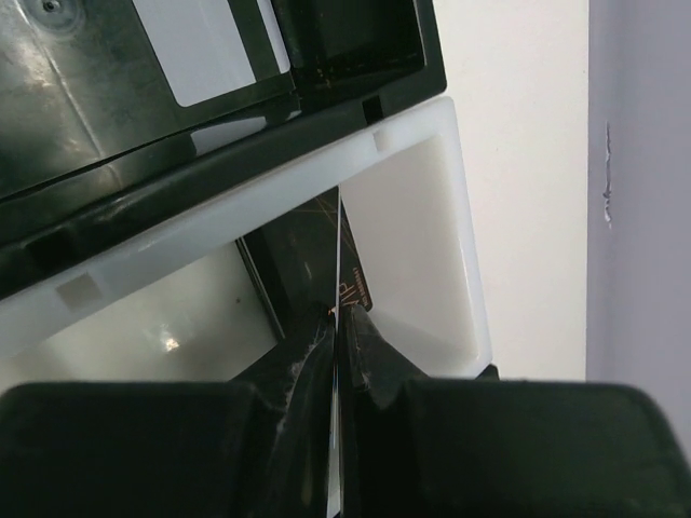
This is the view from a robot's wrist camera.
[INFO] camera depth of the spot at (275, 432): 4 cm.
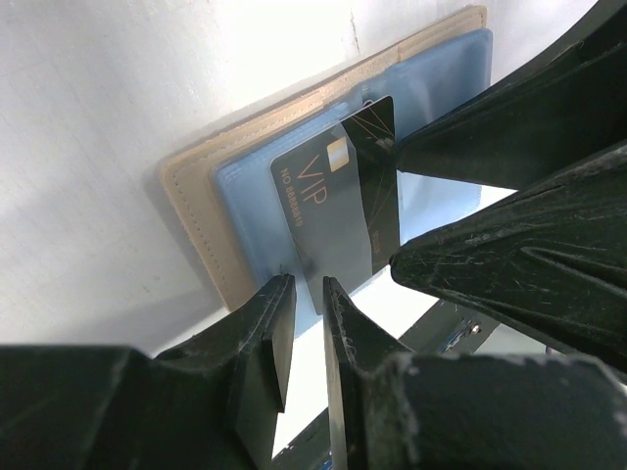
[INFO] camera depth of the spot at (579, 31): 14 cm.
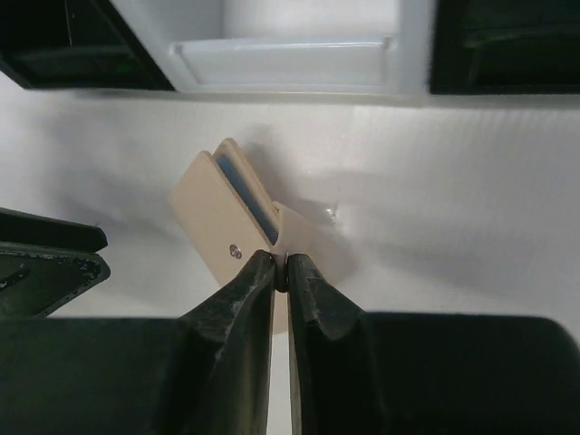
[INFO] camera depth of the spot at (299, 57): 15 cm.
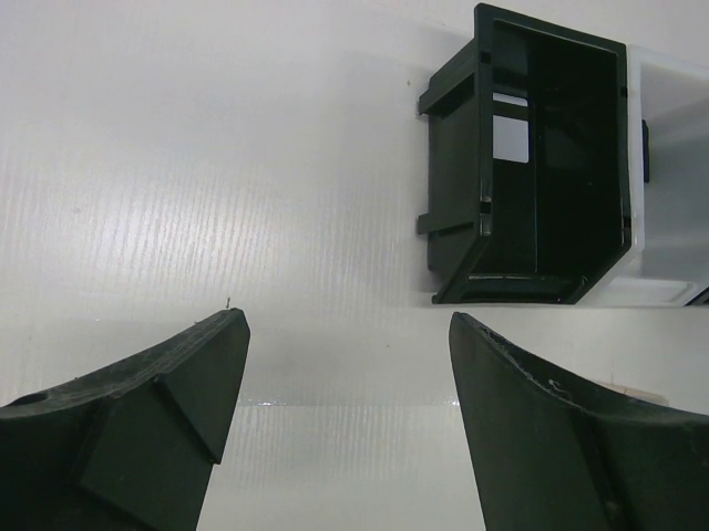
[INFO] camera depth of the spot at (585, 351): 36 cm.
